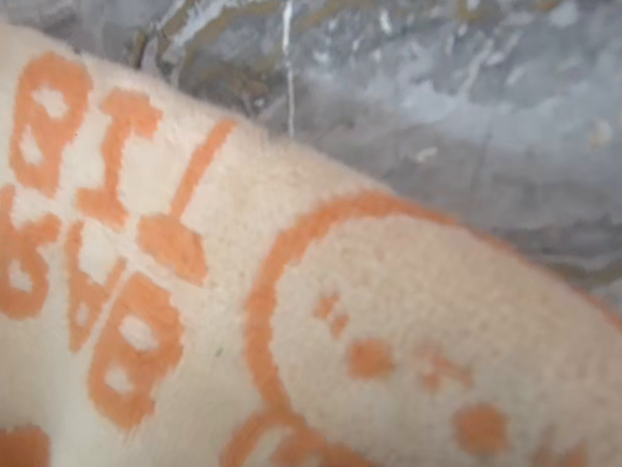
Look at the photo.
the camera and the spot at pixel [167, 223] more than 33mm apart?
A: Yes
B: No

A: Yes

Depth reading at the spot at pixel [603, 232]?
A: 80mm
B: 360mm
C: 170mm
D: 38mm

A: 80mm

The spot at pixel [390, 368] from the spot at pixel [167, 223], distance?
A: 87mm
B: 39mm
C: 58mm

B: 39mm

Could you work out the distance between the spot at pixel [308, 280] and the spot at pixel [258, 356]?
A: 25mm
B: 46mm
C: 84mm
D: 14mm

D: 14mm

Length of the straight line joining the spot at pixel [603, 232] and the spot at pixel [186, 19]?
A: 73mm
B: 37mm
C: 19mm
D: 145mm

A: 73mm

Tell me the distance from the viewpoint to the spot at pixel [193, 319].
A: 77mm
B: 35mm

A: 77mm

Estimate depth: the spot at pixel [390, 368].
A: 284mm
B: 34mm
C: 140mm
D: 69mm

D: 69mm

What's the distance to the spot at pixel [308, 280] from the camera position?
A: 36mm
B: 72mm
C: 143mm

B: 72mm

